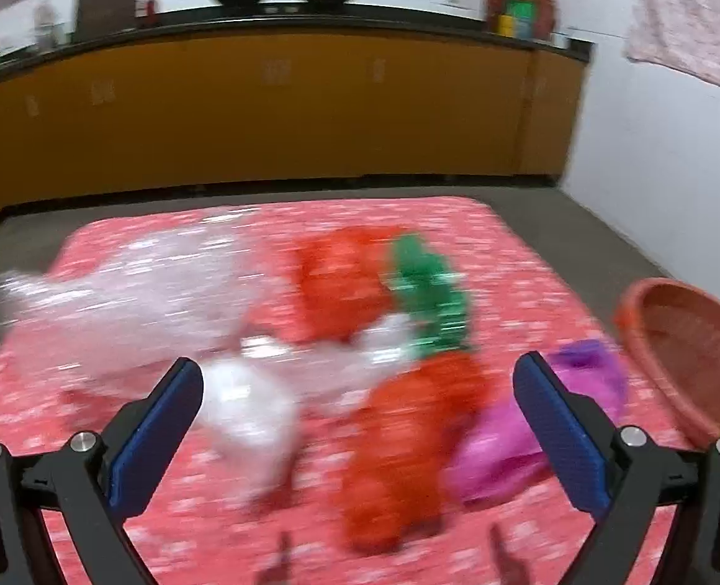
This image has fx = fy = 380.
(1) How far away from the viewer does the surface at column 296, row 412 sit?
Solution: That's 19.1 centimetres.
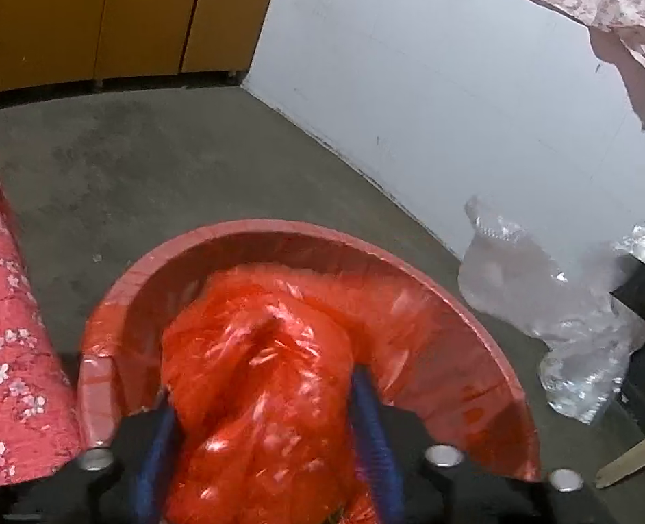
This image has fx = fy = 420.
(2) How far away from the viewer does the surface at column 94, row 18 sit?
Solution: That's 115.1 centimetres.
